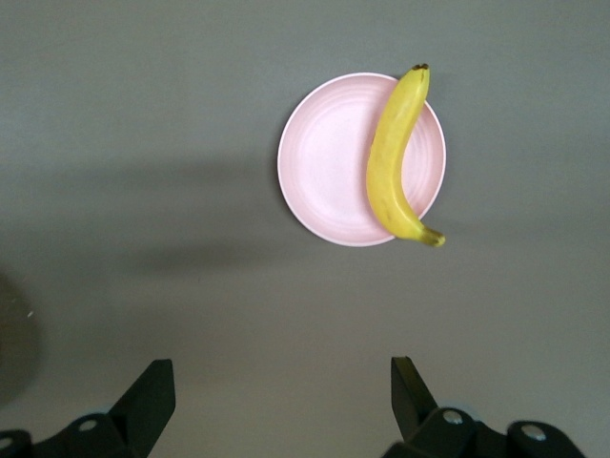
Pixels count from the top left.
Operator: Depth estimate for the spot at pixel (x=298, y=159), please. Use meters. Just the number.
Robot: 0.431
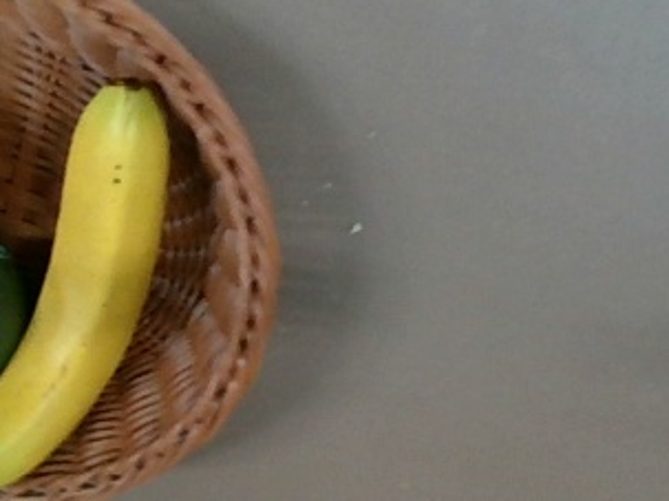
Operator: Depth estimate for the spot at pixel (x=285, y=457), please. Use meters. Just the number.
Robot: 0.460
